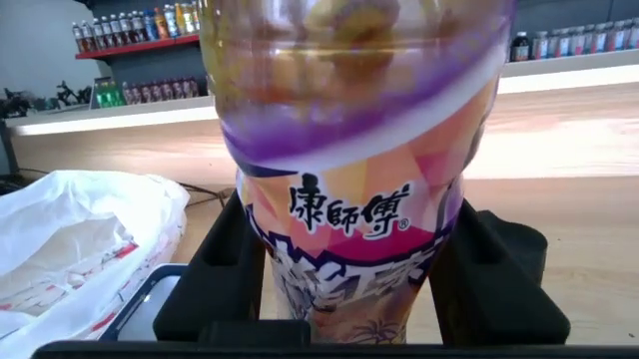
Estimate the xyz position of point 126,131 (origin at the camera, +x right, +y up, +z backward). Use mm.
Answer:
(-400, 100, -678)

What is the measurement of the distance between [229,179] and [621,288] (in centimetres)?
59.2

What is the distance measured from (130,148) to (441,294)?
748mm

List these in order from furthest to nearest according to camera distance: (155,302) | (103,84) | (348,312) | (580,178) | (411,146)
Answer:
1. (103,84)
2. (580,178)
3. (155,302)
4. (348,312)
5. (411,146)

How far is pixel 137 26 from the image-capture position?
2.06 meters

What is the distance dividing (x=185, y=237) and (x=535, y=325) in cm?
51.5

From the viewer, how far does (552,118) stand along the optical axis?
46.5 cm

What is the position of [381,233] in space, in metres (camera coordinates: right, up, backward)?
(0.014, -0.012, -0.072)

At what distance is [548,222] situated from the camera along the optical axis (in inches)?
16.30

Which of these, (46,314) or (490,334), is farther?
(46,314)

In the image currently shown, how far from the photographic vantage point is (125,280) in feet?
1.21

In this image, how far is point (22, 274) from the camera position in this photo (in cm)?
45.8

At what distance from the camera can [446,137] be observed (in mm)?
63

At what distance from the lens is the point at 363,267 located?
0.08m

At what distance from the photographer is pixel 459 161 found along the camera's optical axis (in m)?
0.07

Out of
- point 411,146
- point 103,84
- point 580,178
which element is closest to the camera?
point 411,146

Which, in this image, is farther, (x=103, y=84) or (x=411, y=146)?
(x=103, y=84)

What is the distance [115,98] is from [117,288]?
7.118ft

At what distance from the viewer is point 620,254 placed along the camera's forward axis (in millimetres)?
350

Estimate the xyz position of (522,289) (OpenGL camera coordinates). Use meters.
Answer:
(0.045, -0.025, -0.073)

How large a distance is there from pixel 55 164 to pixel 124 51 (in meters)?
1.62

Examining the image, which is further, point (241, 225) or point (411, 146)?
point (241, 225)

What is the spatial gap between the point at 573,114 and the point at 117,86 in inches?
98.38
